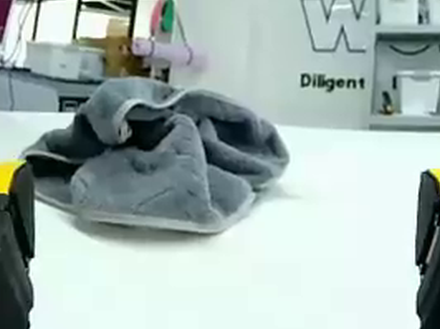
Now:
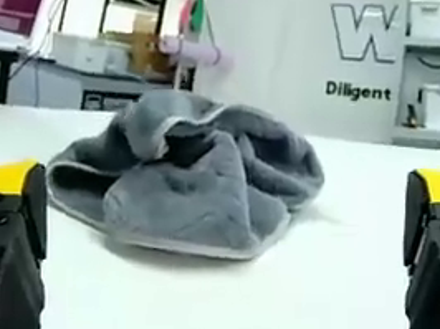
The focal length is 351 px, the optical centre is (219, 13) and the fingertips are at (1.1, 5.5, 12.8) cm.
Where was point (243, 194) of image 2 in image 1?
[202, 170]
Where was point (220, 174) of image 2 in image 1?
[180, 153]
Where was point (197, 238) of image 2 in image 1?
[157, 212]
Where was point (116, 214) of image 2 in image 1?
[83, 195]
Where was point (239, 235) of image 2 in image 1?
[198, 208]
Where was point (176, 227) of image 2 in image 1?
[136, 202]
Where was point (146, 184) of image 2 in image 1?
[111, 166]
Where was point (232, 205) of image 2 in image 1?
[191, 181]
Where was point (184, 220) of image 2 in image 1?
[145, 196]
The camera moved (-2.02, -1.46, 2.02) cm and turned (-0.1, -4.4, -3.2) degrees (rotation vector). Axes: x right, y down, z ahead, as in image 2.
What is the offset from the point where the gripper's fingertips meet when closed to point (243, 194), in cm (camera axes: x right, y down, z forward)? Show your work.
Match in image 1: (202, 170)
Lens distortion: too large to triangulate
Depth by eye: about 26.2 cm
Right of the camera: about 1.9 cm
Down from the camera: about 14.9 cm
From the fingertips = (right, down, depth) - fingertips = (1.9, 14.9, 26.2) - (1.1, 5.5, 12.8) = (0.8, 9.4, 13.4) cm
Is that point where the fingertips would close? no
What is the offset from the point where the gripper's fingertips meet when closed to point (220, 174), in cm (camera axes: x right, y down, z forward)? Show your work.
Match in image 1: (180, 153)
Lens distortion: too large to triangulate
Depth by eye: about 28.1 cm
Right of the camera: about 0.1 cm
Down from the camera: about 13.9 cm
From the fingertips = (right, down, depth) - fingertips = (0.1, 13.9, 28.1) - (1.1, 5.5, 12.8) = (-1.0, 8.4, 15.3) cm
Is that point where the fingertips would close? no
